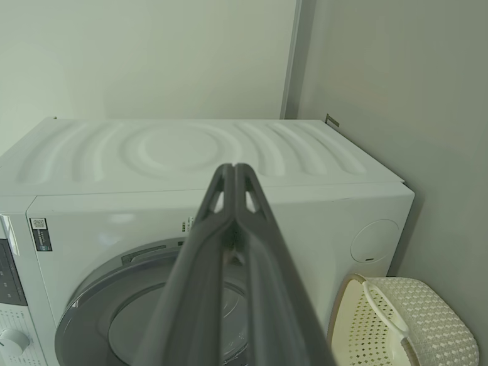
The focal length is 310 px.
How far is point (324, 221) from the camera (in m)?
0.56
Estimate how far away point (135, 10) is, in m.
0.95
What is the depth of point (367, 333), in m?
0.61
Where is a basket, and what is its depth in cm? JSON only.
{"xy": [414, 320], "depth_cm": 47.0}
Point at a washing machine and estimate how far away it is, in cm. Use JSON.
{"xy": [74, 213], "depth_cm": 51.9}
